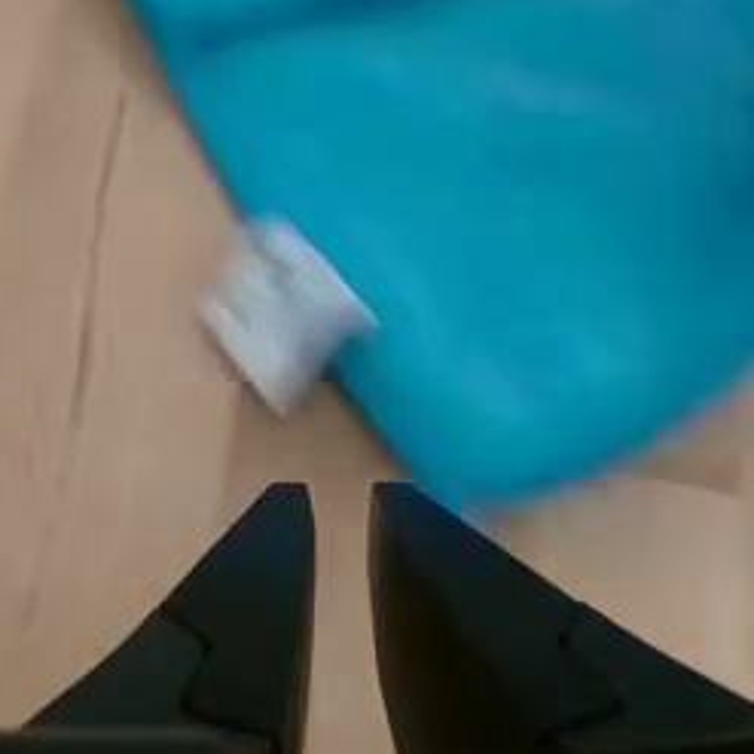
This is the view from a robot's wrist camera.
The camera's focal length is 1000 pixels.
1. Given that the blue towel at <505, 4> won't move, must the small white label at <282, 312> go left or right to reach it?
right
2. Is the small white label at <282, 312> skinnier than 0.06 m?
yes
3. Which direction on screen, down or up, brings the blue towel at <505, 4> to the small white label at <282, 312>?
down
